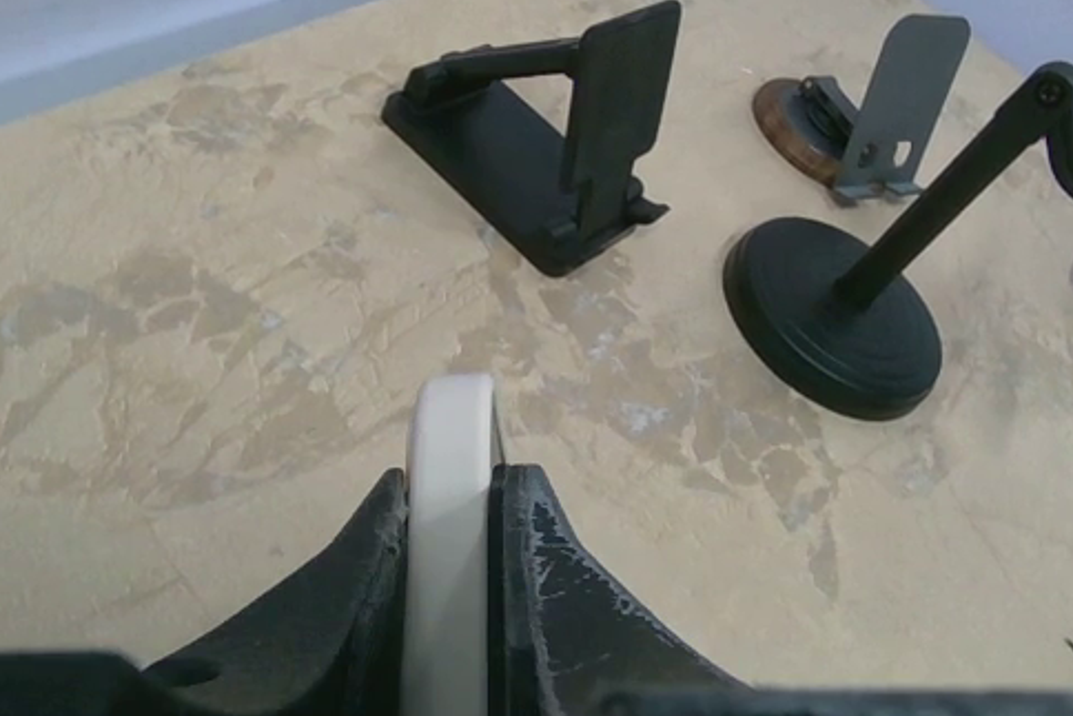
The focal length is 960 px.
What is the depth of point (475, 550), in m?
0.123
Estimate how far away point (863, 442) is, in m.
0.414
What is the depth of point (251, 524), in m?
0.289
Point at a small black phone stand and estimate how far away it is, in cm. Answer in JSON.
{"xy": [504, 169], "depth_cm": 42.0}
